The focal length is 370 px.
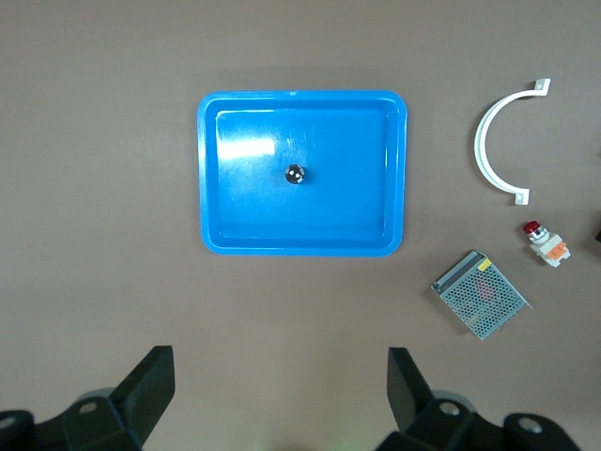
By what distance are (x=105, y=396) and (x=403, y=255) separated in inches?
22.48

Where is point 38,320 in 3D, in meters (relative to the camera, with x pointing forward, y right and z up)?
(0.675, -0.497, -0.171)

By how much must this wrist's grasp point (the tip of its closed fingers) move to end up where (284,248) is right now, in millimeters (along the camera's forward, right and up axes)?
(451, -22, 30)

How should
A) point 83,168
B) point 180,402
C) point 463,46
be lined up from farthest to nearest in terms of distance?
point 180,402, point 83,168, point 463,46

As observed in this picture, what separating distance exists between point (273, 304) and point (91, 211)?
0.363 m

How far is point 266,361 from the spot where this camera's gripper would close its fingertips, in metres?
0.541

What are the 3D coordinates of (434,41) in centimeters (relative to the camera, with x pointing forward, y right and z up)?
(57.7, 20.9, 30.0)

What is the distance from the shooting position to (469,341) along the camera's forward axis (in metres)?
0.650

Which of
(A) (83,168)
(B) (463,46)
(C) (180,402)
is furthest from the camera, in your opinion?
(C) (180,402)

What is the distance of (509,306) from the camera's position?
59.7 cm

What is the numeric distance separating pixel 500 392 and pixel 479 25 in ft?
2.079

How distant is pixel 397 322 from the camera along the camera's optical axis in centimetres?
65.0

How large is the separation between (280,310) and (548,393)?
1.686 ft

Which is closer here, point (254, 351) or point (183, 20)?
point (183, 20)

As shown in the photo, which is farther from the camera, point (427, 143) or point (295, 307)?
point (295, 307)

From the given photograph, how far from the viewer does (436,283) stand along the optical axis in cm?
62.8

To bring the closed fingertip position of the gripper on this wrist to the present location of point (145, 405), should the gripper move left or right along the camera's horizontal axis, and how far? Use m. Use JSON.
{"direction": "left", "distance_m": 0.044}

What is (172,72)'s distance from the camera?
60.0cm

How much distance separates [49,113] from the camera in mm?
617

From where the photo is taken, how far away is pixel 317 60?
1.931 ft

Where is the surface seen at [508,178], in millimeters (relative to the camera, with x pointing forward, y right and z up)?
(605, 343, 86)

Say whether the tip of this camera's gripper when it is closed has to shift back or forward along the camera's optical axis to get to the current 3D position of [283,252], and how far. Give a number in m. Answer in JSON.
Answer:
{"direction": "forward", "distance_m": 0.451}

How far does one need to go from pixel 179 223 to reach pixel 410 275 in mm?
415

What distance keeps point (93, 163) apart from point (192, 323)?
13.01 inches

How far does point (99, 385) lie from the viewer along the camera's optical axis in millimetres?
691

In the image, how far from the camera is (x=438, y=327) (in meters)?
0.648
